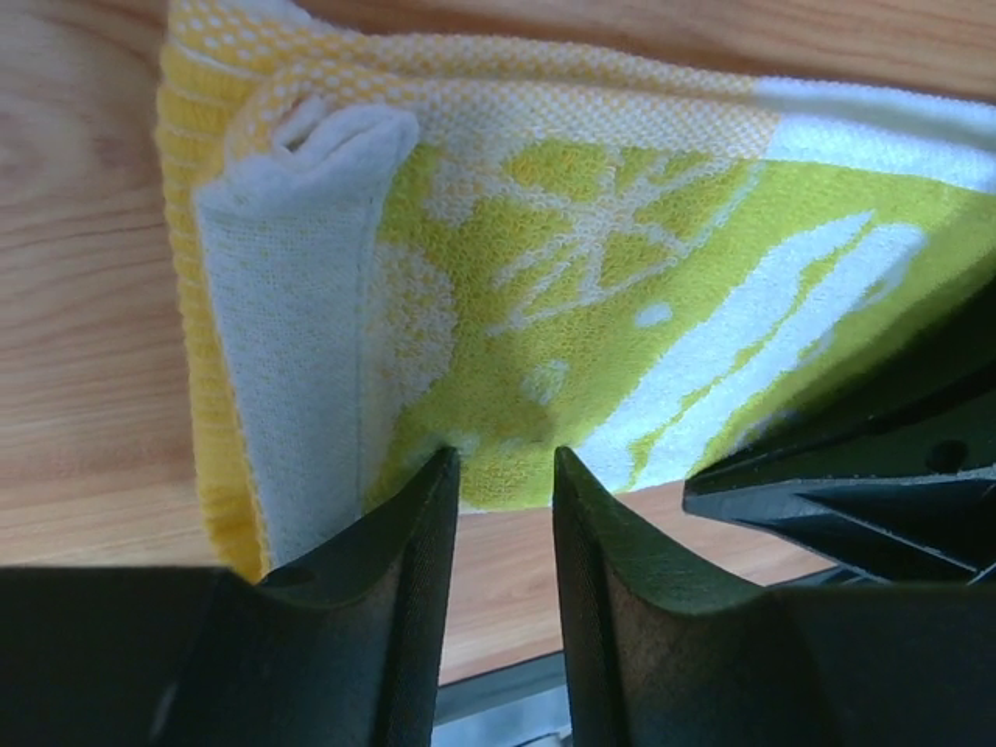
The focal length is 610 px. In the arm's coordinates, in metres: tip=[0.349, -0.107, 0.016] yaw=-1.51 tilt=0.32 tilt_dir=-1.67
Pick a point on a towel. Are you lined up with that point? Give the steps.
Towel: pixel (506, 249)
Where the gripper would land: (500, 452)
Error right in the picture: about 0.001 m
Error up in the picture: about 0.065 m
Picture right, in the arm's axes = (cos(yaw), sin(yaw)) = (cos(-1.51), sin(-1.51)) = (0.061, -0.998)
Picture up, in the arm's axes = (-sin(yaw), cos(yaw)) = (0.998, 0.061)
Move = error right * picture right + error up * picture up = 0.001 * (0.061, -0.998) + 0.065 * (0.998, 0.061) = (0.065, 0.003) m
New position = tip + move = (0.349, -0.107) + (0.065, 0.003) = (0.414, -0.104) m
Distance to move = sqrt(0.065^2 + 0.003^2) = 0.065 m
Lined up (within 0.02 m)? 0.065 >= 0.02, so no
